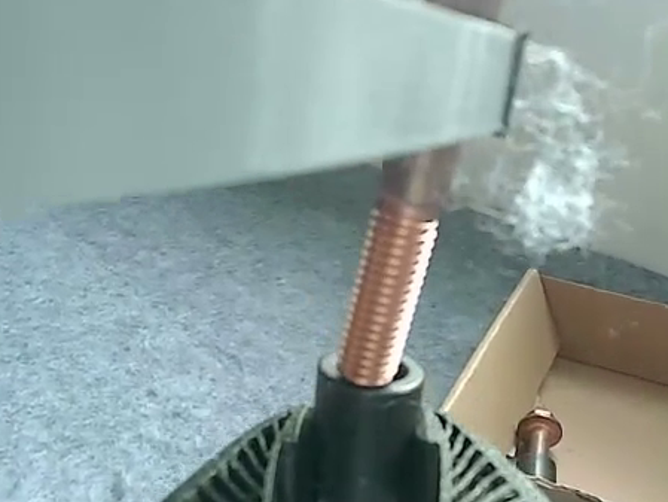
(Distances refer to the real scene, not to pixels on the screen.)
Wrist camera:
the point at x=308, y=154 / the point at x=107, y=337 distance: 14.7 in
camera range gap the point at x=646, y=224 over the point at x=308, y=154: 16.4 in
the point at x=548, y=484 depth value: 9.0 in
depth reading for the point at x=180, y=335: 16.1 in
